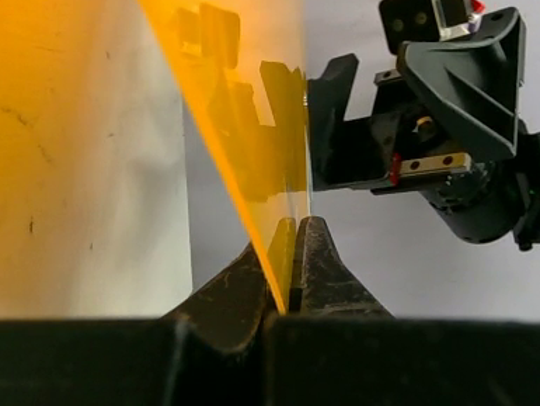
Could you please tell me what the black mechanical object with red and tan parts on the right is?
It appears to be another robotic gripper.
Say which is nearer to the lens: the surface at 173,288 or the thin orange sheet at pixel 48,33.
Comparing how far the surface at 173,288 and the thin orange sheet at pixel 48,33 are from the camera, the nearer is the thin orange sheet at pixel 48,33.
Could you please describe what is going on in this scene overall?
A pair of dark gripper fingers is pinching a thin, translucent orange sheet above a plain grey surface. Another black robotic gripper is on the right, and a pale panel with an orange tint is on the left.
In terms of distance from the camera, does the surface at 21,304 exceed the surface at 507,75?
no
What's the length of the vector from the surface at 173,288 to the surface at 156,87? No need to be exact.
distance from the surface at 173,288 to the surface at 156,87 is roughly 127 millimetres
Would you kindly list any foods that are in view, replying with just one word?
None
